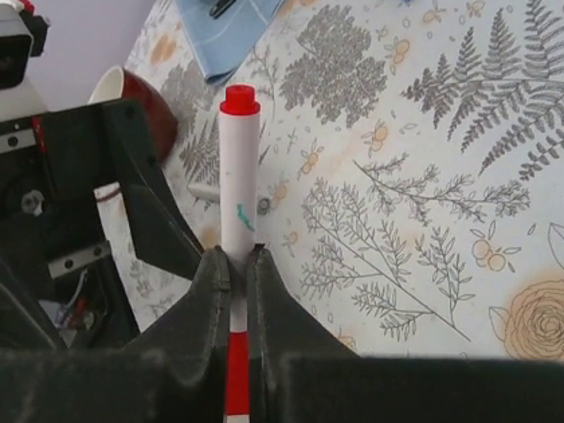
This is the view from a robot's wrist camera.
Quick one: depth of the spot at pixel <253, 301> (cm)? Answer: approx. 10.5 centimetres
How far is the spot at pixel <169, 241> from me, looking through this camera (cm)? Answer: approx. 29.3 centimetres
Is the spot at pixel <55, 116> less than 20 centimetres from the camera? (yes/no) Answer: no
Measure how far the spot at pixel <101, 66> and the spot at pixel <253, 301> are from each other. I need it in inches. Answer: approx. 32.0 inches
